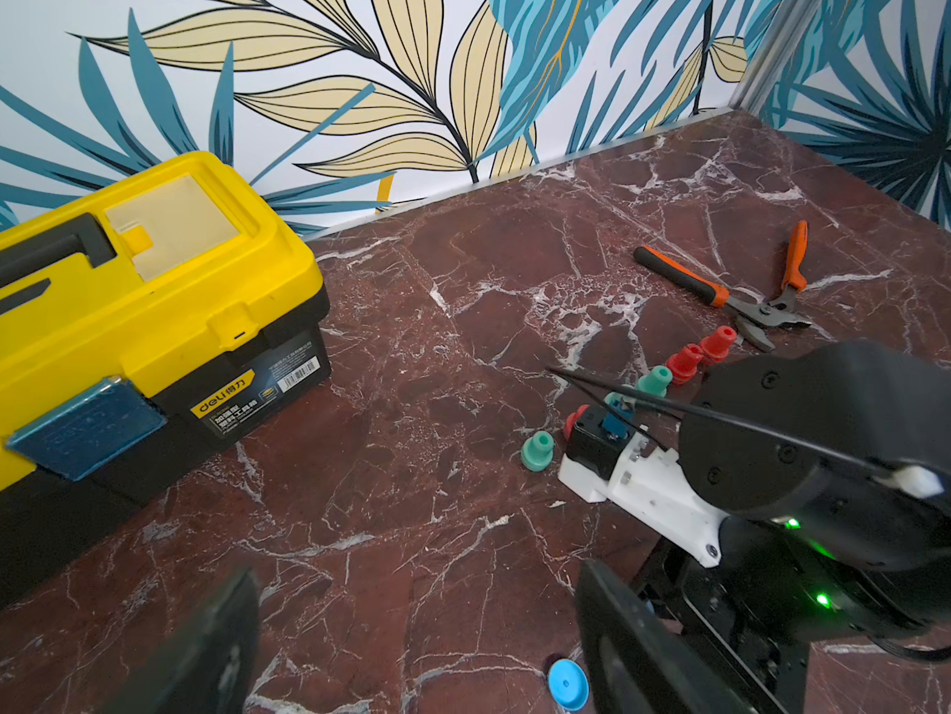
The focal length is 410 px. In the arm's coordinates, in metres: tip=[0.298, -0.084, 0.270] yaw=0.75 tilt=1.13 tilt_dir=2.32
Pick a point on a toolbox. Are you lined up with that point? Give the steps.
Toolbox: pixel (77, 356)
Spot straight below the gripper: (420, 650)
Offset right in the image ≈ -0.203 m
Offset up in the image ≈ 0.127 m
Image right, in the arm's axes = (cos(yaw), sin(yaw)) = (cos(0.75), sin(0.75)) = (0.732, 0.682)
Image up, in the arm's axes = (-sin(yaw), cos(yaw)) = (-0.682, 0.732)
Move = offset right × image right + offset up × image up = -0.203 × (0.732, 0.682) + 0.127 × (-0.682, 0.732) = (-0.235, -0.045) m
New position = tip + move = (0.298, -0.084) + (-0.235, -0.045) = (0.063, -0.129) m
Distance to move = √((-0.235)² + (-0.045)²) = 0.239 m
Lined up (within 0.02 m)? 0.239 ≥ 0.02, so no
